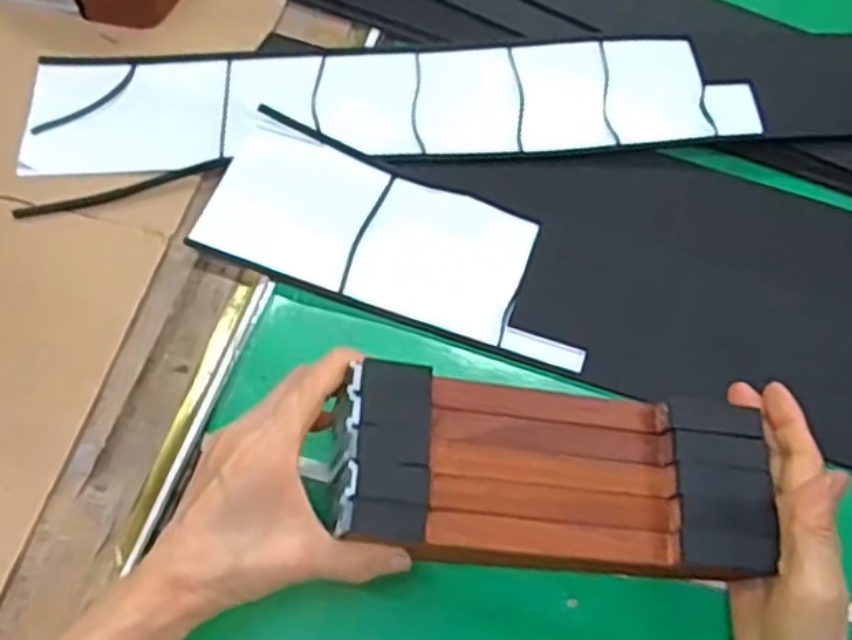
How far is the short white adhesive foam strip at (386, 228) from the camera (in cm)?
51.8
